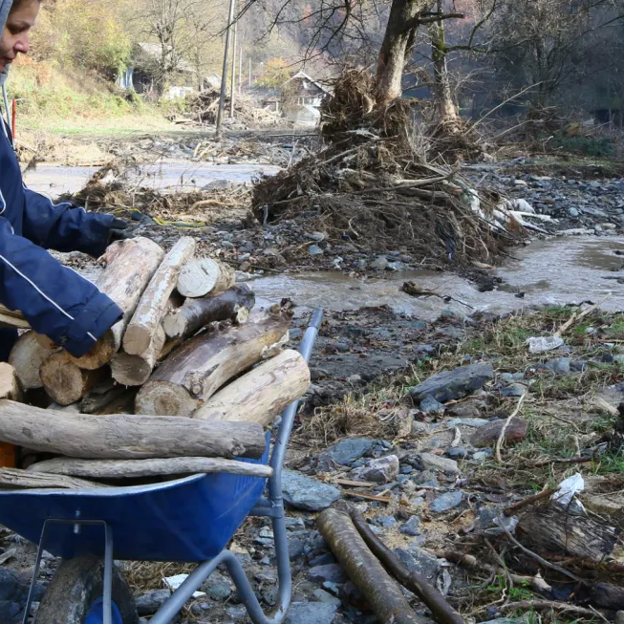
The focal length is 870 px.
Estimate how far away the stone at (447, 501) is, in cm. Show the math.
Opposite edges: (429, 506), (464, 497)
Real span ≈ 13.5 cm
Span in the image = √((464 − 429)² + (506 − 497)²) = 36 px
Distance = focal length × real span / span in the image = 870 × 13.5 / 36 = 326.2 cm
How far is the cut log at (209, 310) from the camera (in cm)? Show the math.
Opposite edges: (162, 326), (254, 294)
Real span ≈ 24.9 cm
Span in the image = √((254 − 162)² + (326 − 294)²) = 97 px
Distance = focal length × real span / span in the image = 870 × 24.9 / 97 = 223.3 cm
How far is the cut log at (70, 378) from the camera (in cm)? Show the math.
Opposite edges: (39, 374), (109, 374)
Real span ≈ 15.5 cm
Span in the image = 109 − 39 = 70 px
Distance = focal length × real span / span in the image = 870 × 15.5 / 70 = 192.6 cm
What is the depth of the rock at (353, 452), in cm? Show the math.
Opposite edges: (335, 462), (373, 439)
Real span ≈ 20.0 cm
Span in the image = √((373 − 335)² + (462 − 439)²) = 44 px
Distance = focal length × real span / span in the image = 870 × 20.0 / 44 = 395.5 cm
